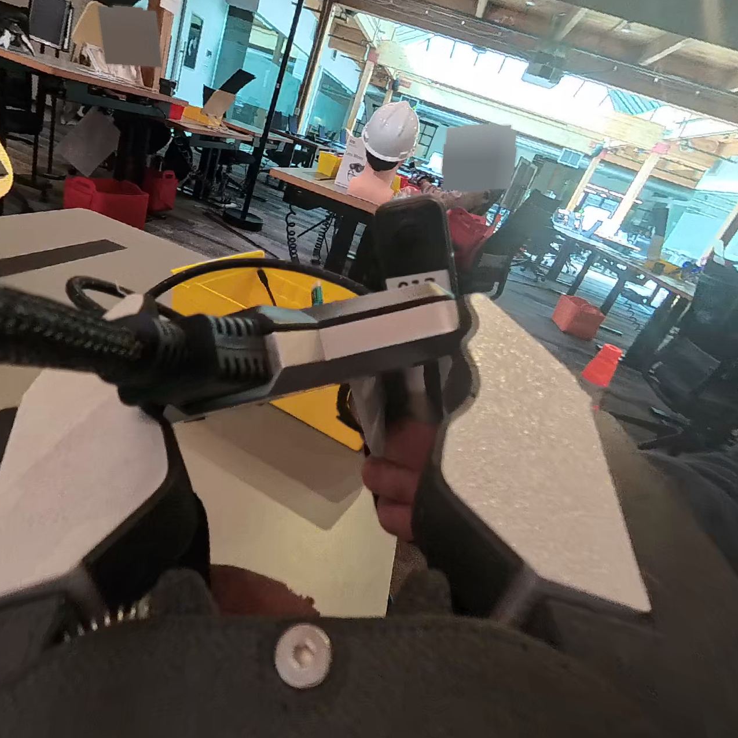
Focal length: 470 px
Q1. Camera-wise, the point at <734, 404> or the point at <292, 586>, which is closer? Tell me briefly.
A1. Should be the point at <292, 586>.

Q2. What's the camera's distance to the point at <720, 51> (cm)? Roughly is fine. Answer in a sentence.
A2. I'd say 498 cm.

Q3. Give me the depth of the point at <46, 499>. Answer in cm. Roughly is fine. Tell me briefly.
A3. 7 cm or so.

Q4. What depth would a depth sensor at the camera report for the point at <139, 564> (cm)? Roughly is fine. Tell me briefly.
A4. 7 cm, roughly.

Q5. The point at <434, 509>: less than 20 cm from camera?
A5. yes

